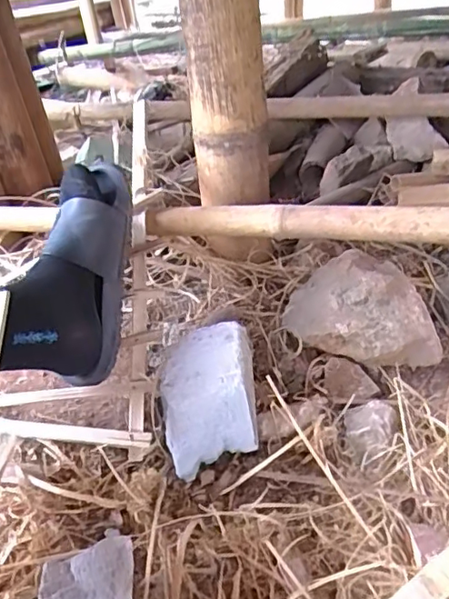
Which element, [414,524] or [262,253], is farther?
[262,253]

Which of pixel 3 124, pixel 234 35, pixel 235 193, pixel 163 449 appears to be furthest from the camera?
pixel 3 124

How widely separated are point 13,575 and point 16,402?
214mm

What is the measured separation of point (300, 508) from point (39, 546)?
25.1 centimetres

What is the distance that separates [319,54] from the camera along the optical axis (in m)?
1.50

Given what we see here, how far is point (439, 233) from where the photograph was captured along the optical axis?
2.059 ft

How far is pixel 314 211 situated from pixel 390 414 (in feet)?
0.81

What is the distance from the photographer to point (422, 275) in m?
0.88

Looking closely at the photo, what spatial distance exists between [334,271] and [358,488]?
0.29m

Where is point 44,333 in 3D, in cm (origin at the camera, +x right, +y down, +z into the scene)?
(-19.3, 3.6, 60.2)

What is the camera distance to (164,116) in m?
1.33

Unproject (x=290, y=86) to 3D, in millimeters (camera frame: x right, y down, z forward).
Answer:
(178, -574, 1503)

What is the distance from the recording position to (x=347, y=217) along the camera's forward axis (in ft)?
2.18

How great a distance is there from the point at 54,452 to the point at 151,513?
0.475 feet

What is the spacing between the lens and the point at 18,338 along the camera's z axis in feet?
1.93

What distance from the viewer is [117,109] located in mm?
1290

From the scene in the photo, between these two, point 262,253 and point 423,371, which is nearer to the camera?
point 423,371

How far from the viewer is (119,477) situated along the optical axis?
60.5 centimetres

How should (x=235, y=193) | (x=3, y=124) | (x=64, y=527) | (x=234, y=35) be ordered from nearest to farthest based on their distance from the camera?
(x=64, y=527) < (x=234, y=35) < (x=235, y=193) < (x=3, y=124)

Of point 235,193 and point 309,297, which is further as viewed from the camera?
point 235,193

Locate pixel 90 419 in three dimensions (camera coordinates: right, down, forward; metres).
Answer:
(-0.165, 0.147, 0.693)

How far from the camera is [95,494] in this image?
593mm

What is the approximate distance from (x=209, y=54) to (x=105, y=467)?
1.712 feet
